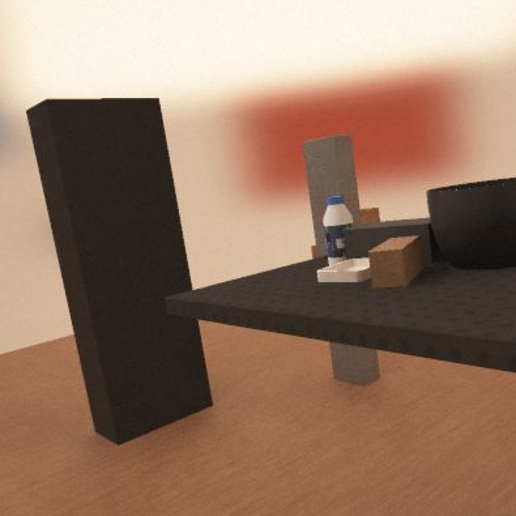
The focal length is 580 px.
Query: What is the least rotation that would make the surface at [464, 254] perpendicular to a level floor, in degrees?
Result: 23
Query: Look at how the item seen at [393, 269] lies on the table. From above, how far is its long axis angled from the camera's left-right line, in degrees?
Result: 64
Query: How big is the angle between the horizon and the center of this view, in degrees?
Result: 7
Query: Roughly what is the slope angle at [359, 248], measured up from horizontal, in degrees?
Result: 90
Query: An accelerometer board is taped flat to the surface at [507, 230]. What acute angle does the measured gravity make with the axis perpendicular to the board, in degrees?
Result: 78
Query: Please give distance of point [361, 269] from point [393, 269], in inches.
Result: 6.6
